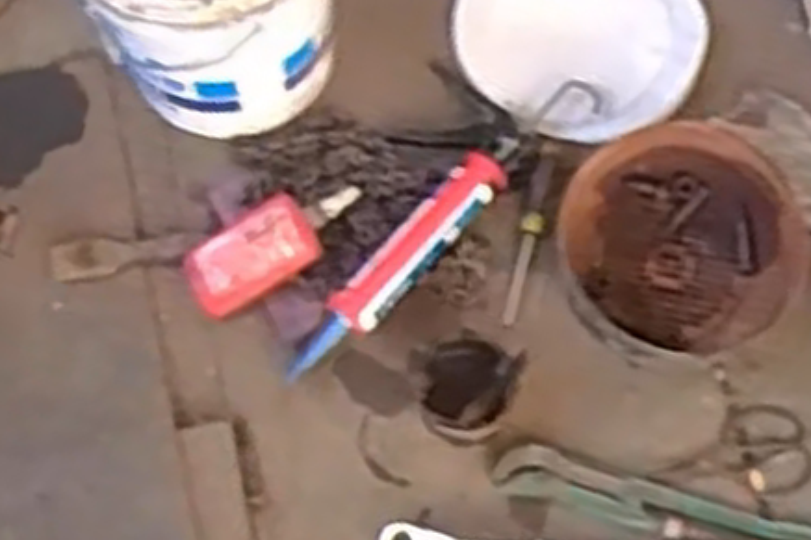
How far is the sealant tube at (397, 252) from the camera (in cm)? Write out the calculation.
Endpoints: (498, 161), (289, 378)
Actual span ≈ 32.4 cm
Apparent span = √((498 - 289)² + (378 - 161)²) = 301 px
Focal length ≈ 1450 px
Depth = focal length × actual span / apparent span = 1450 × 32.4 / 301 = 156.1 cm
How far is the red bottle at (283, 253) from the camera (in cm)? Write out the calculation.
Endpoints: (193, 296), (359, 188)
Actual span ≈ 21.5 cm
Apparent span = √((359 - 193)² + (296 - 188)²) = 198 px
Depth = focal length × actual span / apparent span = 1450 × 21.5 / 198 = 157.4 cm
